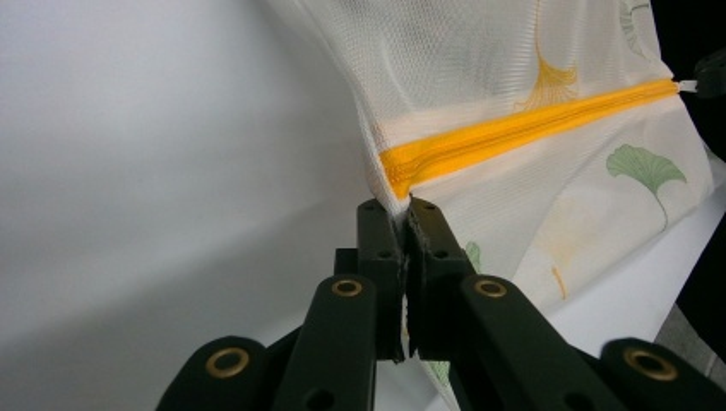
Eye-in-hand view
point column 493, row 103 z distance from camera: 8in
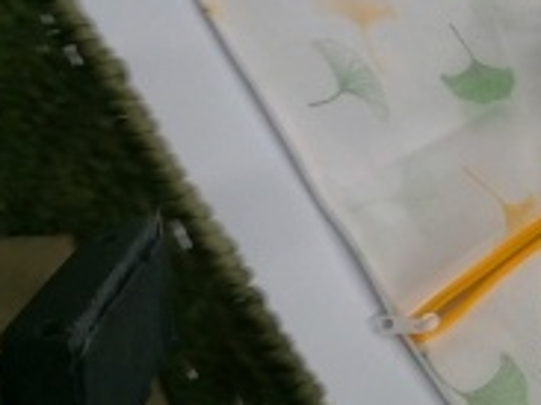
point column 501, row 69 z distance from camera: 16in
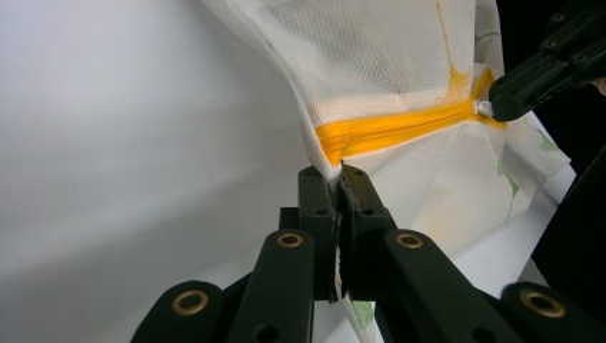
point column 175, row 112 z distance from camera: 6in
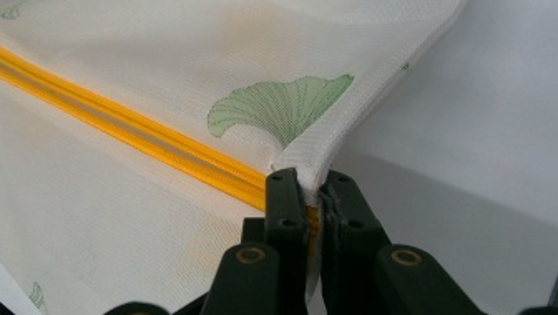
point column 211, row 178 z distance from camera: 5in
